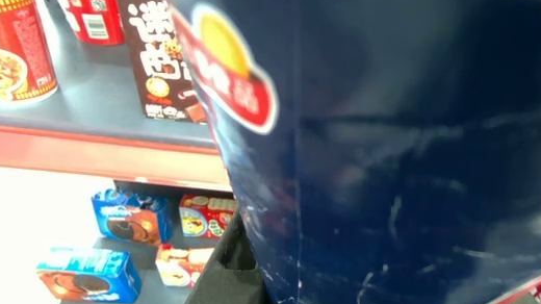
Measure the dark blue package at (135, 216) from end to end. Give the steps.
True size ≈ 14.1 cm
Edge pixels: (95, 210), (170, 223)
Size in pixels = √((170 − 95)² + (223 − 210)²) = 76 px
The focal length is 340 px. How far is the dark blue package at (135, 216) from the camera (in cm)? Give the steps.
Depth = focal length × true size / size in pixels = 340 × 14.1 / 76 = 63.1 cm
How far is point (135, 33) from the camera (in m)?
0.29
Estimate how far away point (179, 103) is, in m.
0.34
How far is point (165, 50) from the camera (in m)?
0.30
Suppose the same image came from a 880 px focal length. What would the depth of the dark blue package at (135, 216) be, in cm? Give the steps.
Depth = focal length × true size / size in pixels = 880 × 14.1 / 76 = 163.3 cm
